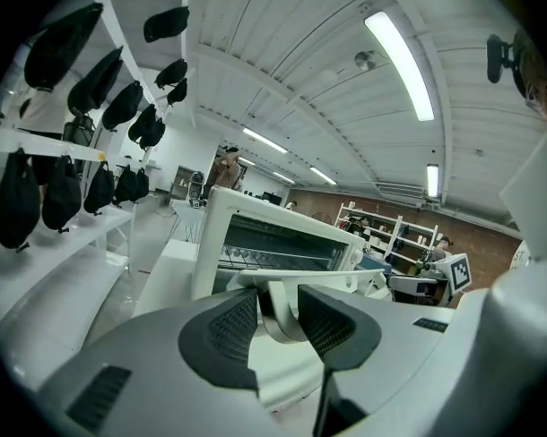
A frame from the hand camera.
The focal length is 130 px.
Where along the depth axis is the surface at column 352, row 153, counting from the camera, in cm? about 266.2 cm
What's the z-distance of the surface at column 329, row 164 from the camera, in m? about 3.944 m
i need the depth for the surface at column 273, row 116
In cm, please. about 246.5 cm
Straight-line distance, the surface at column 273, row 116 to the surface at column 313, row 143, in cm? about 126.1 cm
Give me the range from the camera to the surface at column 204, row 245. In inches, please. about 6.8 in
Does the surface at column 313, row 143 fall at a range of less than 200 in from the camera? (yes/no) yes
